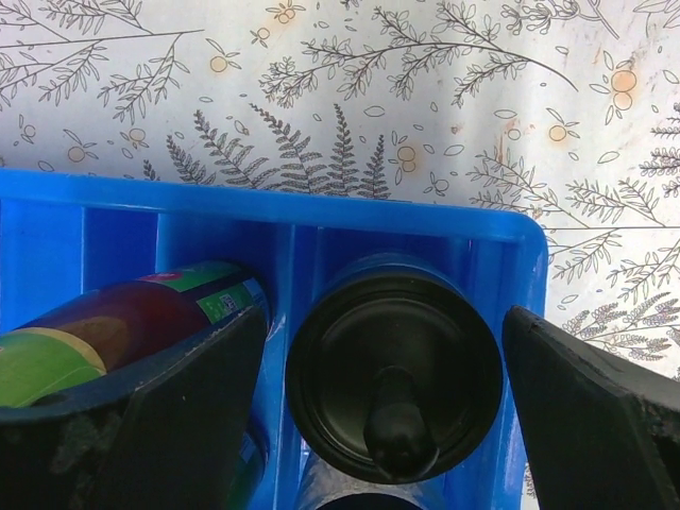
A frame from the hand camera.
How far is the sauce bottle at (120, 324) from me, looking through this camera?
Roughly 12.7 centimetres
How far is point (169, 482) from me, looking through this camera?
Roughly 8.9 centimetres
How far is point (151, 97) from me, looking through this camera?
Roughly 24.5 centimetres
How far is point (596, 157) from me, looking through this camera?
Roughly 22.5 centimetres
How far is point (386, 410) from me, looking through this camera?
Roughly 9.4 centimetres
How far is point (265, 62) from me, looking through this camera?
Roughly 23.8 centimetres
